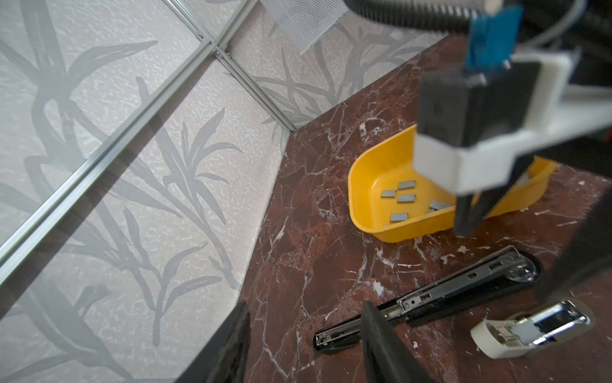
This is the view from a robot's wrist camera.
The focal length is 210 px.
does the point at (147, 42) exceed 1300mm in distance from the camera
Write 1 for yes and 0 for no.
0
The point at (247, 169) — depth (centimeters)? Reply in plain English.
The depth of the point at (247, 169) is 72.3cm.
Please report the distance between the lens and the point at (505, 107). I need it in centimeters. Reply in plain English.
The distance between the lens and the point at (505, 107) is 8.1cm.
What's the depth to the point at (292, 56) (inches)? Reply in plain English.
The point at (292, 56) lies at roughly 28.3in from the camera.
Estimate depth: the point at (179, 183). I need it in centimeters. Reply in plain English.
The range from the camera to the point at (179, 183) is 55.0cm.
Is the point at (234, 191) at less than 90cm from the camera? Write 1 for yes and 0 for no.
1
